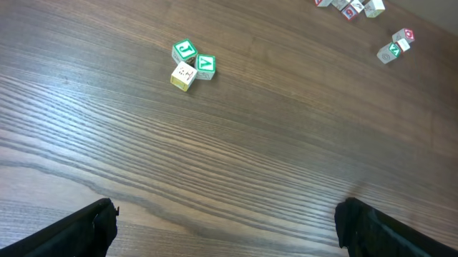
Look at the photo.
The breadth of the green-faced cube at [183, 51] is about 0.038 m.
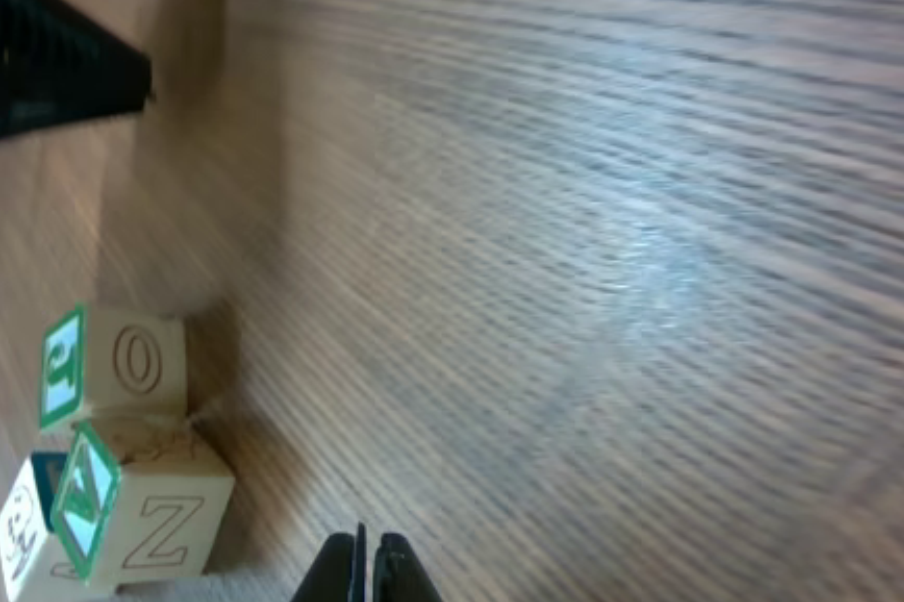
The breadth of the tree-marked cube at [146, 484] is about 0.039 m.
